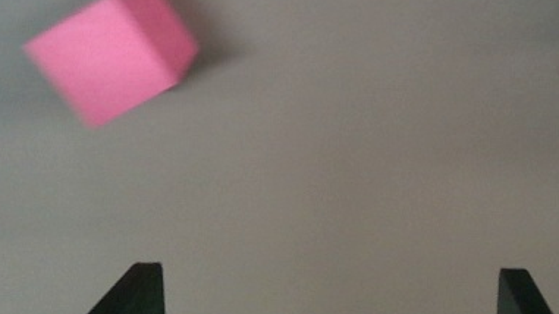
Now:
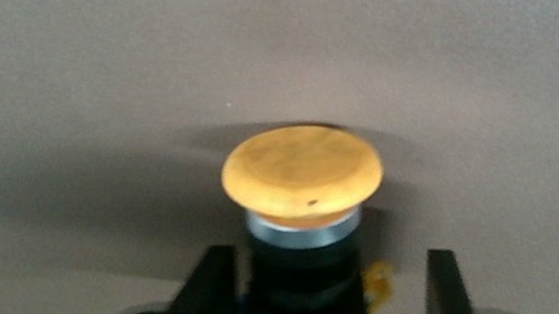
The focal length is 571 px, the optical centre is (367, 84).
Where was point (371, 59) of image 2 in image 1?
out of view
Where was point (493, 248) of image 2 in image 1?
out of view
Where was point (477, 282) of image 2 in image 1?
out of view
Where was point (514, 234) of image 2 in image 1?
out of view
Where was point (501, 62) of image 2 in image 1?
out of view
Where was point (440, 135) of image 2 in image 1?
out of view
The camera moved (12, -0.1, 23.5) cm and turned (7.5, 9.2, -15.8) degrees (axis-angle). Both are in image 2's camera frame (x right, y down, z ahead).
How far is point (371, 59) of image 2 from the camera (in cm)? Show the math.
Match in image 1: out of view, so can't triangulate
Depth ≈ 15.3 cm
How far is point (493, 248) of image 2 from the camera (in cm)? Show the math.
Match in image 1: out of view, so can't triangulate
Depth ≈ 17.6 cm
